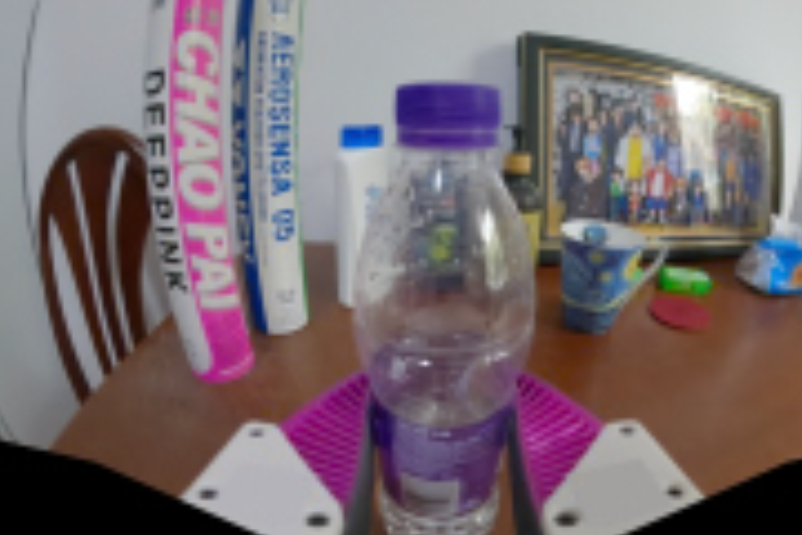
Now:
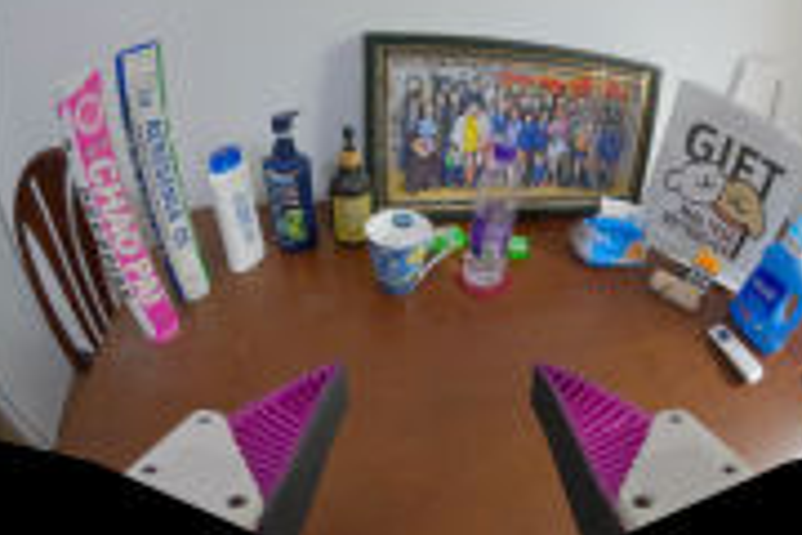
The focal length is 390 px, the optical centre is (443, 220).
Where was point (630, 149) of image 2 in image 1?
[766, 182]
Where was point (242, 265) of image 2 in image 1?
[360, 297]
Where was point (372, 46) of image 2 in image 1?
[532, 48]
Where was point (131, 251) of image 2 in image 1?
[204, 203]
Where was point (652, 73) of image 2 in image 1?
[774, 100]
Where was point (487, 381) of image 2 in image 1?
[742, 410]
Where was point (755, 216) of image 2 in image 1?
out of view
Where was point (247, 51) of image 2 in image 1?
[377, 49]
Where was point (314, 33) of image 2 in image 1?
[458, 37]
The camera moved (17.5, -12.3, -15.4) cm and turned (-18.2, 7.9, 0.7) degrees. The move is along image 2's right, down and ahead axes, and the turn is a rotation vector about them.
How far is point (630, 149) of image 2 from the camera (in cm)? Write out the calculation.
Match in image 1: (766, 182)
Lens distortion: too large to triangulate
Depth by eye ≈ 76.8 cm
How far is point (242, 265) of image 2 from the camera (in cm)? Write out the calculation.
Match in image 1: (360, 297)
Lens distortion: too large to triangulate
Depth by eye ≈ 57.4 cm
